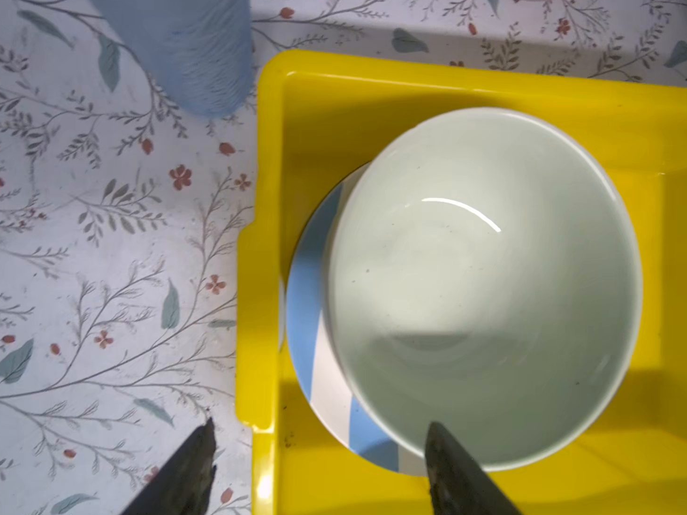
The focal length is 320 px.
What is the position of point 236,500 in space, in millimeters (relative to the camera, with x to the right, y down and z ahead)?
(-83, 175, 235)

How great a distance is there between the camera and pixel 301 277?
19.6cm

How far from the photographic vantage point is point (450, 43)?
0.272 metres

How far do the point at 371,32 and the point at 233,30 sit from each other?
143 millimetres

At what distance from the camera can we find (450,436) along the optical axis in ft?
0.287

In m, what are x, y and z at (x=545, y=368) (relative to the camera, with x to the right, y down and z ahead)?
(0.109, 0.057, 0.183)

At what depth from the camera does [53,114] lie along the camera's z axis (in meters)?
0.210

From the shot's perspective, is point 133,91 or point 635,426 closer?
point 133,91

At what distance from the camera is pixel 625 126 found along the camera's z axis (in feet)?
0.684

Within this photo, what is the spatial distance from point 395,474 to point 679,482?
0.192 m

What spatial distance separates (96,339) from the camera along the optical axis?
215mm

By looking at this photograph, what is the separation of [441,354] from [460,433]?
0.050m

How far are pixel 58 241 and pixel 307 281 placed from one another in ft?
0.600

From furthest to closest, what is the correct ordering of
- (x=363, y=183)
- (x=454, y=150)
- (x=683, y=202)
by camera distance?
(x=683, y=202)
(x=454, y=150)
(x=363, y=183)

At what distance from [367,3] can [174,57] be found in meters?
0.177

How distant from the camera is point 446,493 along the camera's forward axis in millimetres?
81

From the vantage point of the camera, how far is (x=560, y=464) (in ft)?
0.793

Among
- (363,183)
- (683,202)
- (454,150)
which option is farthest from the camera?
(683,202)

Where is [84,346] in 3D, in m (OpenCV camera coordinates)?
(-0.188, 0.060, 0.213)

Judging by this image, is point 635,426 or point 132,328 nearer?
point 132,328

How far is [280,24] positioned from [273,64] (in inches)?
5.10

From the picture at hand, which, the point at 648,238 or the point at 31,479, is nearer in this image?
the point at 31,479

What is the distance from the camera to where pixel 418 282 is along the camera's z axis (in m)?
0.211
